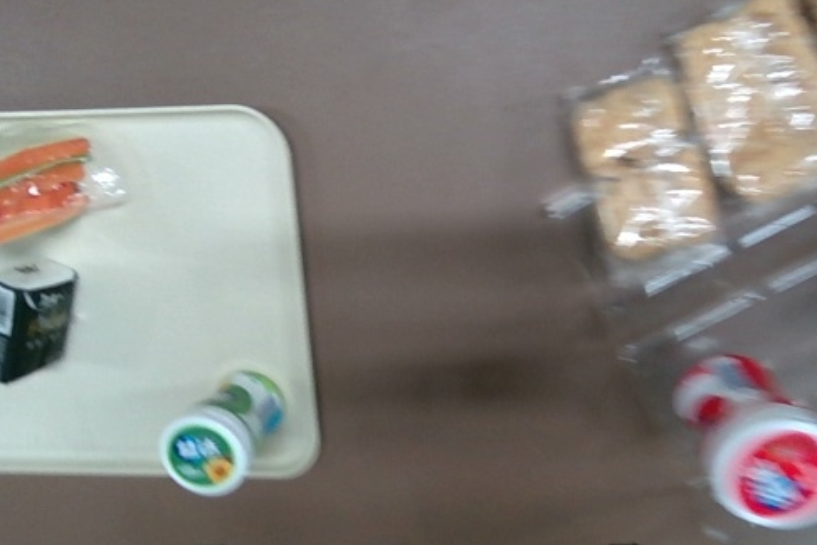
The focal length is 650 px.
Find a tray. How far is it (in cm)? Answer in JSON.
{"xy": [172, 261], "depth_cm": 45.2}
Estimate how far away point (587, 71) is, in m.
0.396
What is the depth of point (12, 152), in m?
0.425
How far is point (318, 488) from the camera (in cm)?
50.4
